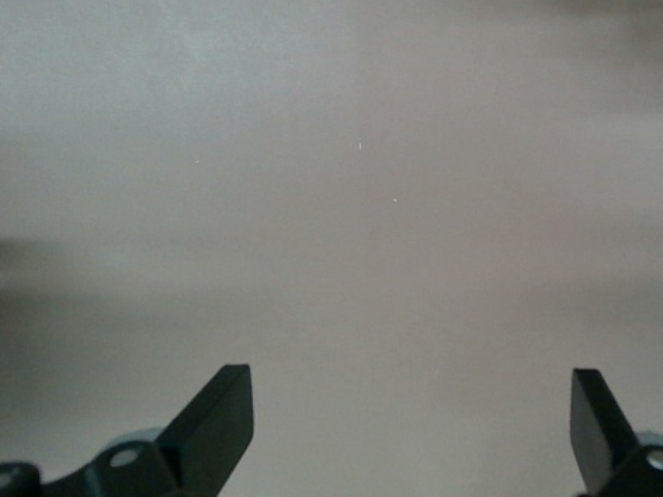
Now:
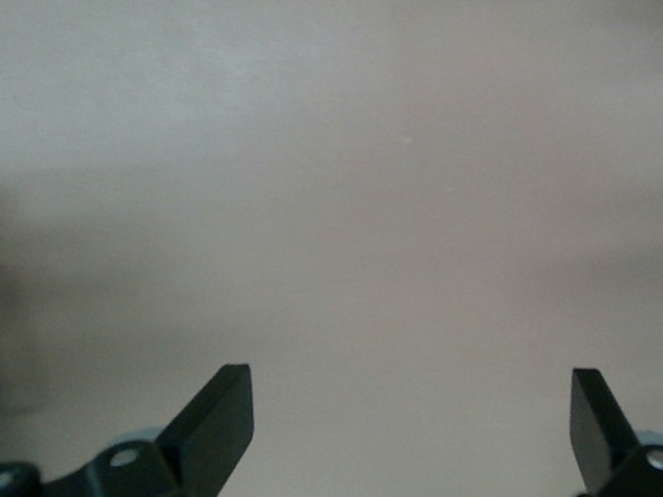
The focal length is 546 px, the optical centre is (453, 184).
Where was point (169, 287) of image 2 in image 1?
[103, 262]
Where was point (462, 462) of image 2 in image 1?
[378, 472]
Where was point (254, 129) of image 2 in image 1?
[209, 116]
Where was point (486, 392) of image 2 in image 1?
[410, 405]
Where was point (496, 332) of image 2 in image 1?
[426, 346]
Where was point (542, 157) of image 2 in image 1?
[492, 180]
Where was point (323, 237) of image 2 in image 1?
[265, 232]
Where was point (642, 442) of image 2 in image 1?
on the gripper
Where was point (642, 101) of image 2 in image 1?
[596, 138]
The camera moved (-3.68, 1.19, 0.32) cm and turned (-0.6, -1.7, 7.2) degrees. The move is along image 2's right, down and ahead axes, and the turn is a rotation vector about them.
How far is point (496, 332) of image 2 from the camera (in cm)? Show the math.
Match in image 1: (426, 346)
Lens distortion: small
Corrected for the turn = (426, 346) rotated by (0.6, 1.7, -7.2) degrees = (462, 341)
Disparity in x = 462 - 496 = -34 px
Pixels from centre = 462 - 453 = 9 px
Depth = (focal length · move right - pixels from centre · move ahead) / disparity = (546 · (-3.68) - 9 · 0.32) / (-34) = (-2009.28 - 2.88) / (-34) = -2012.16 / (-34) = 59.2 cm
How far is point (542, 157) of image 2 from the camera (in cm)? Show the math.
Match in image 1: (492, 180)
Lens distortion: small
Corrected for the turn = (492, 180) rotated by (0.6, 1.7, -7.2) degrees = (507, 168)
Disparity in x = 507 - 542 = -35 px
Pixels from centre = 507 - 453 = 54 px
Depth = (focal length · move right - pixels from centre · move ahead) / disparity = (546 · (-3.68) - 54 · 0.32) / (-35) = (-2009.28 - 17.28) / (-35) = -2026.56 / (-35) = 57.9 cm
